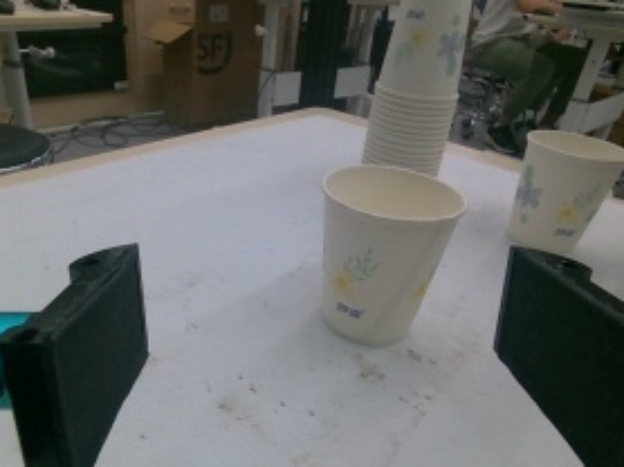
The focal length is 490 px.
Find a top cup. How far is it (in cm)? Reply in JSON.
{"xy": [423, 66], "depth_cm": 38.9}
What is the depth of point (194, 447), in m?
0.20
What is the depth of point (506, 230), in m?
0.42
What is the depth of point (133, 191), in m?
0.41
